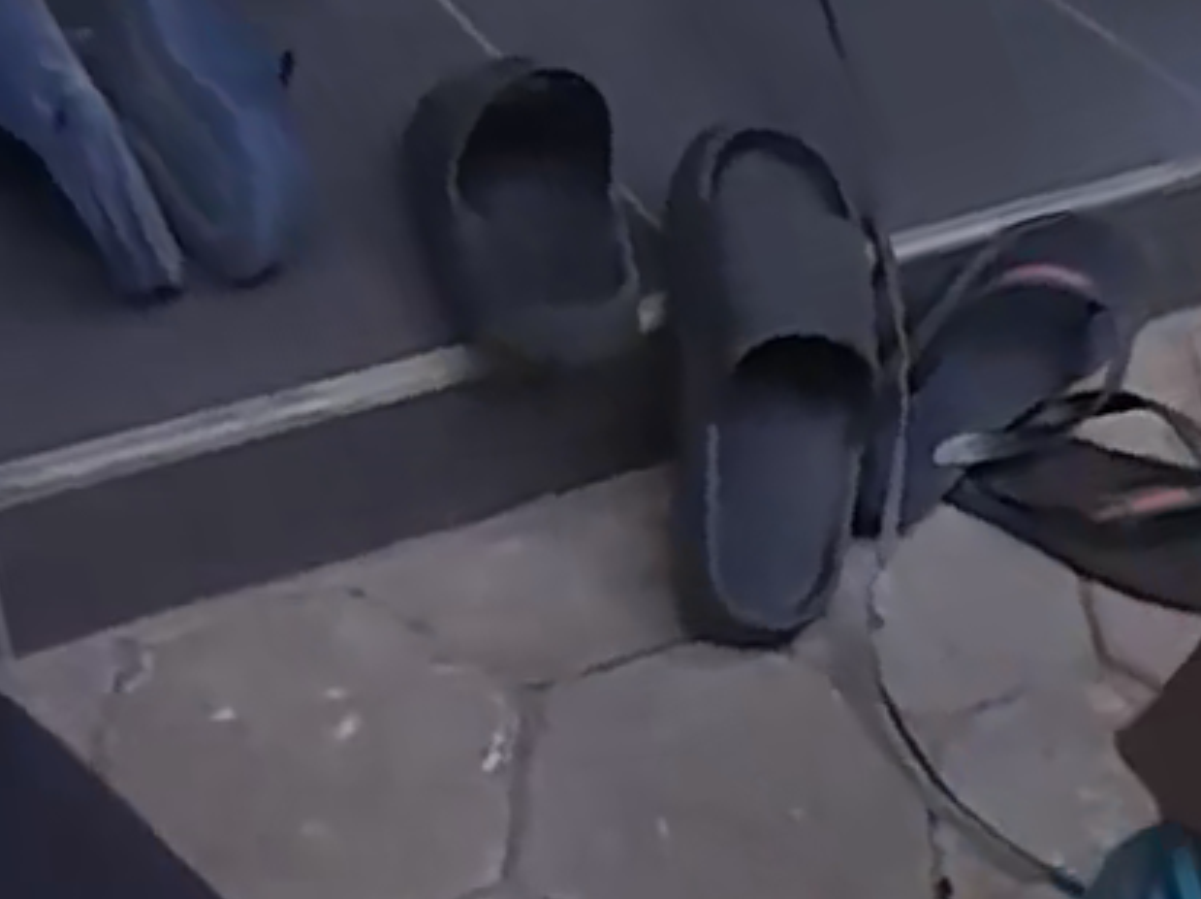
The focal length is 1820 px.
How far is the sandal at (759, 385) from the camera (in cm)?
96.1
